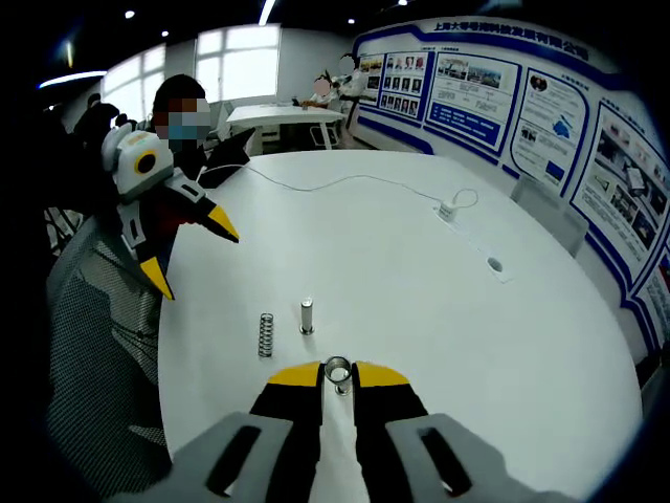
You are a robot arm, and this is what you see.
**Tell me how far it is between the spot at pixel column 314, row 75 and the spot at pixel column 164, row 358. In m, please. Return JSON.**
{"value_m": 4.94}

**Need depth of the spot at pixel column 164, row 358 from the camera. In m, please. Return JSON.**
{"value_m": 0.19}

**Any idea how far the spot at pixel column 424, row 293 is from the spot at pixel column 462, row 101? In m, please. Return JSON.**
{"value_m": 2.52}

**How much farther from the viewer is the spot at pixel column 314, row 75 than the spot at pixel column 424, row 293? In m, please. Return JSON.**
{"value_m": 3.01}

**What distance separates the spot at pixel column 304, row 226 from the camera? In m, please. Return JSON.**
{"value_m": 0.40}

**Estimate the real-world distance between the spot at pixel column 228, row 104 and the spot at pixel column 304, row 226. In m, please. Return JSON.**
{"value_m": 3.45}

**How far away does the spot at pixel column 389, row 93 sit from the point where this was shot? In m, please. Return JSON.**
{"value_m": 2.66}

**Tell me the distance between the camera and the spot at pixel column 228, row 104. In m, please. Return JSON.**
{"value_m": 2.43}

